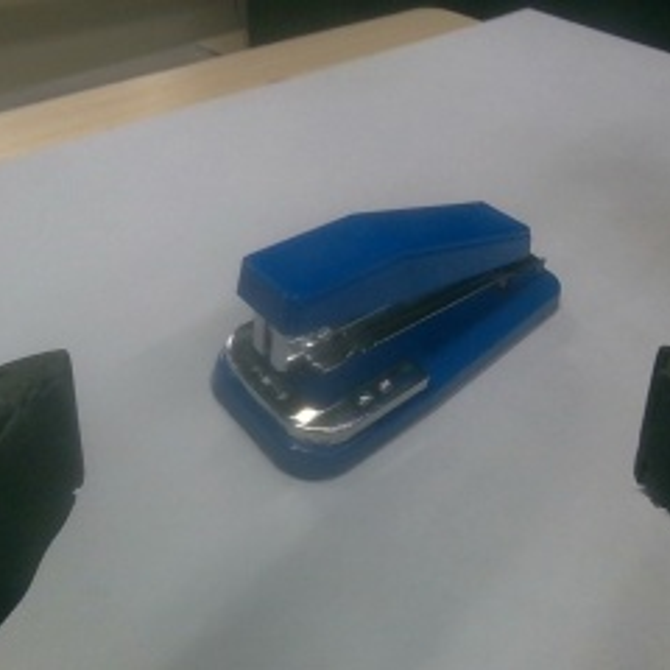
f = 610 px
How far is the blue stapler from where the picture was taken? 17.5 centimetres
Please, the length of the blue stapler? 11.6 centimetres
